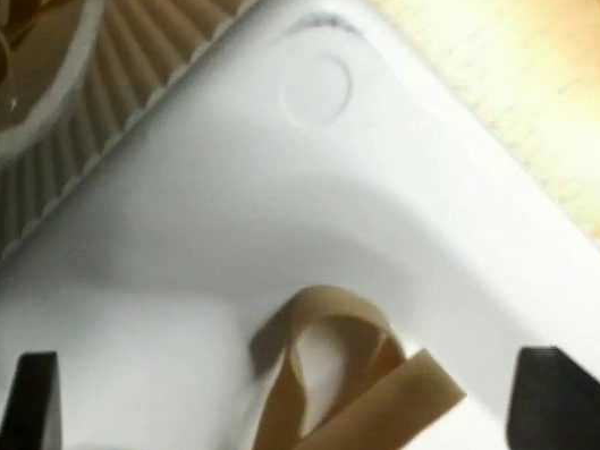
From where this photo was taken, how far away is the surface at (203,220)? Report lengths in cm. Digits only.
16.7

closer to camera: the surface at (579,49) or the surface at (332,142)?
surface at (332,142)

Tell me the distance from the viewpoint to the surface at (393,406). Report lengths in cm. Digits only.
17.9

